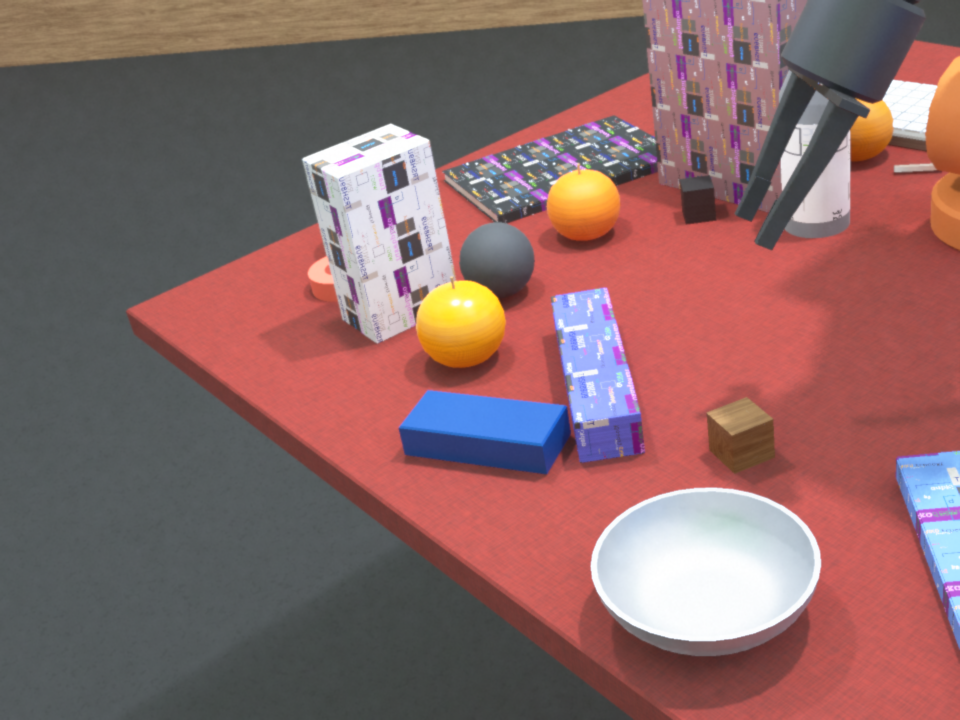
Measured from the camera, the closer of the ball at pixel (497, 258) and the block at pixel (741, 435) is the block.
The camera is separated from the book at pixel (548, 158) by 1305 mm.
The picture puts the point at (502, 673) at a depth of 1626 mm.
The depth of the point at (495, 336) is 970 mm.
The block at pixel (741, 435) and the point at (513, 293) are 313 mm apart.
